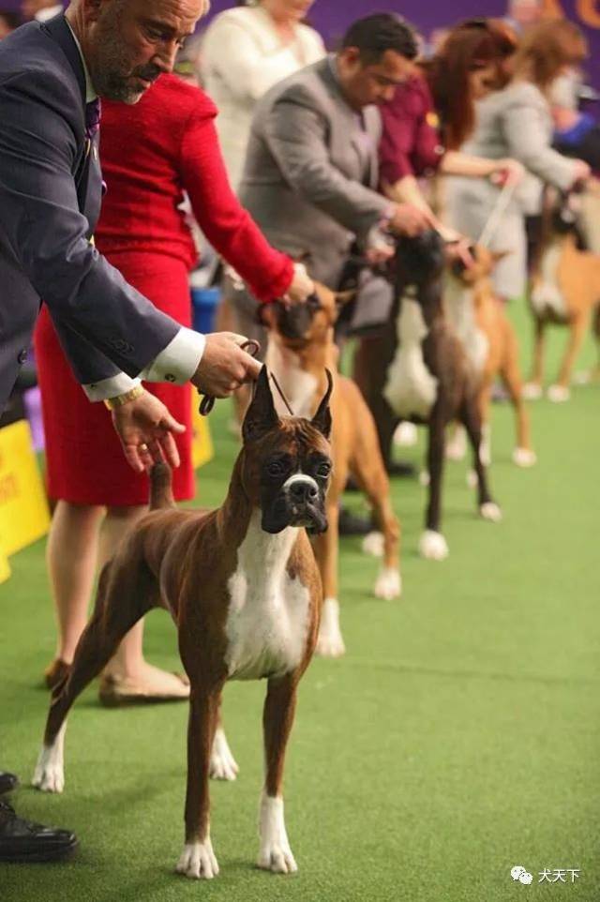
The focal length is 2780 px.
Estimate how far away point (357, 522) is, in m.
10.395
